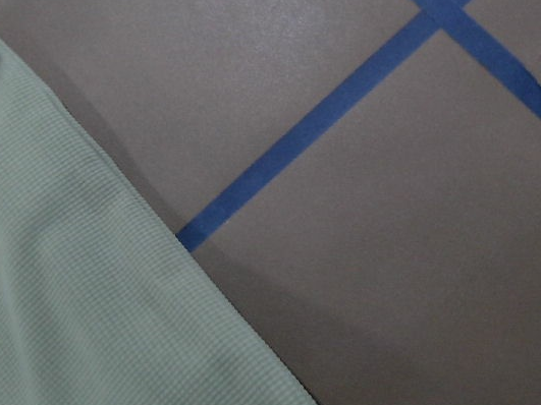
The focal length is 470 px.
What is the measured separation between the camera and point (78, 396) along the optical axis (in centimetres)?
18.3

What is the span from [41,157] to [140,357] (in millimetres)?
91

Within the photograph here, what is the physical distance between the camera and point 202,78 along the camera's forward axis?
0.641ft

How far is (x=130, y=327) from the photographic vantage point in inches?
7.08

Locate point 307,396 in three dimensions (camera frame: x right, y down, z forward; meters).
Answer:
(0.012, 0.066, 0.162)

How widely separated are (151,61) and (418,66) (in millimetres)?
110

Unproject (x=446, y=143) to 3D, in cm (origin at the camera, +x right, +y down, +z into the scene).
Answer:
(6.4, -2.1, 17.1)

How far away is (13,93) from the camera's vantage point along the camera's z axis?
0.203 metres

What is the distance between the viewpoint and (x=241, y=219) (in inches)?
7.31

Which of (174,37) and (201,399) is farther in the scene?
(174,37)

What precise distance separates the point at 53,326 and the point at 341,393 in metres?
0.114

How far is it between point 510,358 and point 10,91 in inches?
8.81

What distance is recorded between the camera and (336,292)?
6.88 inches

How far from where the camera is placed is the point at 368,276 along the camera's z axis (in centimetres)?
17.3

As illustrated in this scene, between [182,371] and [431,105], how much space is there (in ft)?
0.438

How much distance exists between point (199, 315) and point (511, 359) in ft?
0.357

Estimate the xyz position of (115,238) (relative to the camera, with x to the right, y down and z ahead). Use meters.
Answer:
(-0.062, 0.014, 0.188)

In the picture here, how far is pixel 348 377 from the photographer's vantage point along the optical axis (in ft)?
0.561

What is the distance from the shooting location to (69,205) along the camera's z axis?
19.0 cm

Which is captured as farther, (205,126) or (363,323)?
(205,126)
